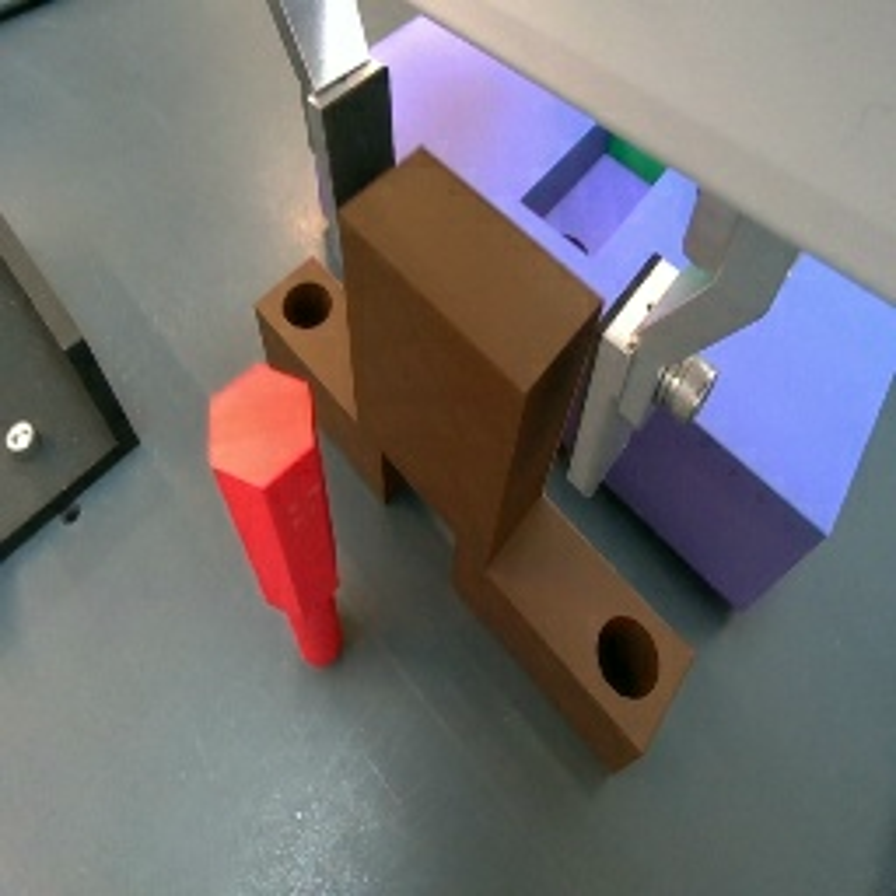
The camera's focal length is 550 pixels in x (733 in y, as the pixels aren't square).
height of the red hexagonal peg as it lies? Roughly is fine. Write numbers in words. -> Four inches.
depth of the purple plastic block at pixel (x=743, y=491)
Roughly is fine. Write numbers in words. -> Seven inches.
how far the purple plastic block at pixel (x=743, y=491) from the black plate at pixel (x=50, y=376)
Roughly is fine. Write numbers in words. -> Ten inches.
